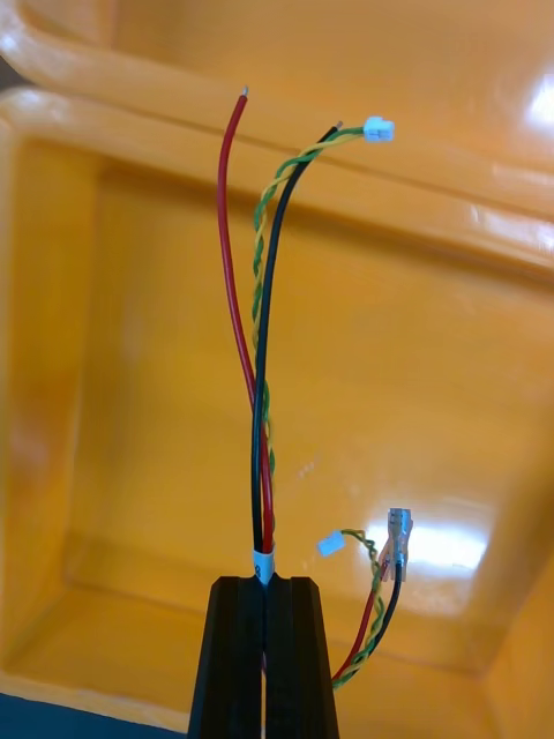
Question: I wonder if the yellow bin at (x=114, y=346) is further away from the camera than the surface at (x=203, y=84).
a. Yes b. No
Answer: a

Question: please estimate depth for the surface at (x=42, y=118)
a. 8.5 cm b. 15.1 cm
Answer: b

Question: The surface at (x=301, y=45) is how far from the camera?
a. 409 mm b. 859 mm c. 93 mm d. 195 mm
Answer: d

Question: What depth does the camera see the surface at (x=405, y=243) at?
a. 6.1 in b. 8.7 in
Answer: b

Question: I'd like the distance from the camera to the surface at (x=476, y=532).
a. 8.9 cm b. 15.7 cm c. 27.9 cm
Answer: c

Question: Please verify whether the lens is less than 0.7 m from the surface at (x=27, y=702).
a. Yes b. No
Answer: a

